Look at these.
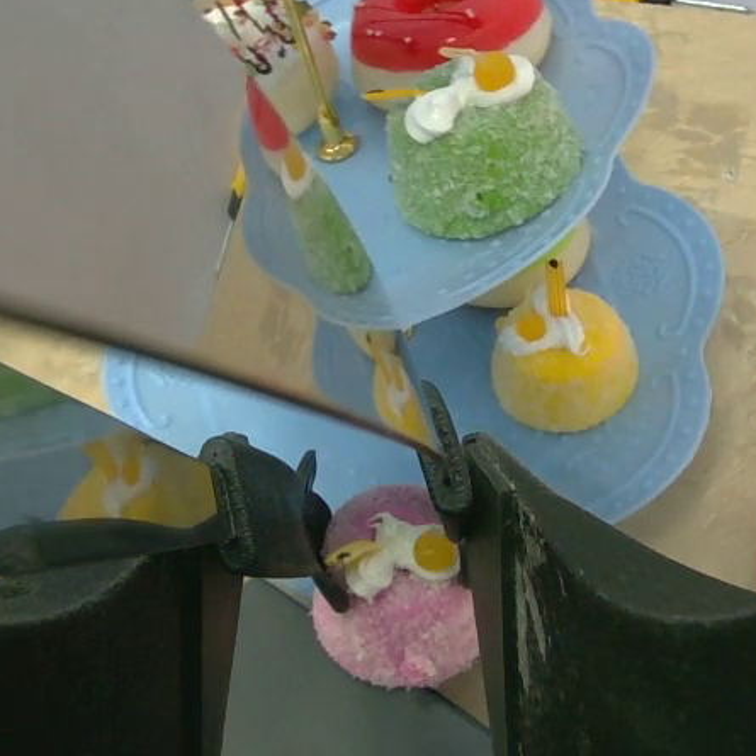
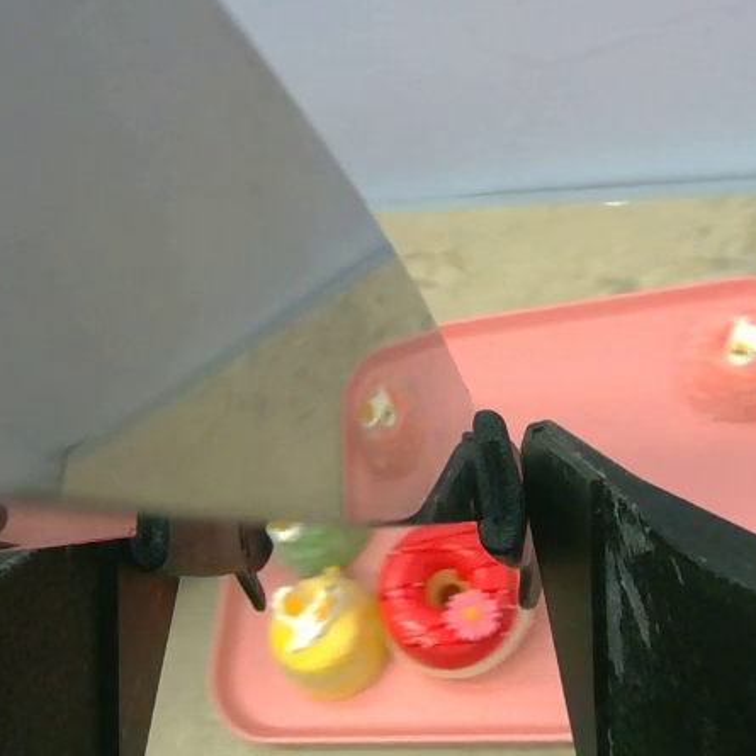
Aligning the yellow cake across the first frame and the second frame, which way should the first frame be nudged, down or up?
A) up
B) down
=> B)
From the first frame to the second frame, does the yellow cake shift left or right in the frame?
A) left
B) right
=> A)
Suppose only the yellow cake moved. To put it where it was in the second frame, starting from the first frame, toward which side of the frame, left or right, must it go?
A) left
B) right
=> A)
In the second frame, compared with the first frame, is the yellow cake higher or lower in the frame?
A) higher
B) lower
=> B)
